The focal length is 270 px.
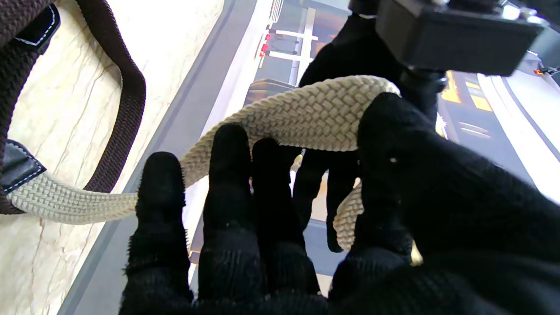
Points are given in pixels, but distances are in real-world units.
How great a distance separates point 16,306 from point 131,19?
335 millimetres

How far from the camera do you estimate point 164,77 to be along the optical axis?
0.494 m

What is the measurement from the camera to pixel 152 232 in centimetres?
8.9

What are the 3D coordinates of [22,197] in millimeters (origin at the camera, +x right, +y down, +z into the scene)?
(-185, 29, 186)

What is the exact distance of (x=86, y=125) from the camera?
0.951 feet

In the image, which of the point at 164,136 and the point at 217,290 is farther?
the point at 164,136

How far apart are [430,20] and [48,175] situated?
0.859ft

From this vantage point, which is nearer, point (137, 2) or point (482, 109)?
point (137, 2)

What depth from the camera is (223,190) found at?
8.9cm

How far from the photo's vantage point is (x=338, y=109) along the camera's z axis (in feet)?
0.320

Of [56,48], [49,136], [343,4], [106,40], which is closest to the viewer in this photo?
[56,48]

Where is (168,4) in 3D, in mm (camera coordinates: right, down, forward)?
(-179, -245, 415)

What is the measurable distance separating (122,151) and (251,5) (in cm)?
73.6

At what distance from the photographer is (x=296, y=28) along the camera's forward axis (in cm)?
84.2

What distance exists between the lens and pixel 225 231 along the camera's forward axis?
0.082m

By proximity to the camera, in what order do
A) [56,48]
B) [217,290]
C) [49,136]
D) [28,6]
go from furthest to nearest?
[49,136] > [56,48] > [28,6] > [217,290]

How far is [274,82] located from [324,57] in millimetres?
525

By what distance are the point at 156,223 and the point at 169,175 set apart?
1.7cm

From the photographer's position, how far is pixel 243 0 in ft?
2.933

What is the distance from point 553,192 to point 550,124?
0.276m

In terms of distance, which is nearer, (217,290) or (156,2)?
(217,290)

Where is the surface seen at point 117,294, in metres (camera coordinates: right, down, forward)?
(-0.222, 0.188, 0.362)

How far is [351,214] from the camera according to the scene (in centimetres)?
16.5
